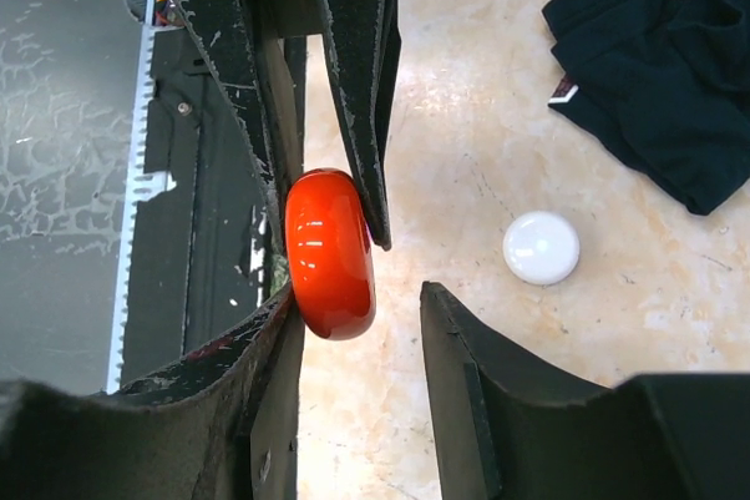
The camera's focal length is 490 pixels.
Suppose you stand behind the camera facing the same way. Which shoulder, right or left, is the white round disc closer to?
right

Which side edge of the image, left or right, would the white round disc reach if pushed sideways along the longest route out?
left

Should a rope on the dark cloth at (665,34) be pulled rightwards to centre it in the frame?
no

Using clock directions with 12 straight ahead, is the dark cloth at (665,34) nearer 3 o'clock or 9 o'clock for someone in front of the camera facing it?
9 o'clock

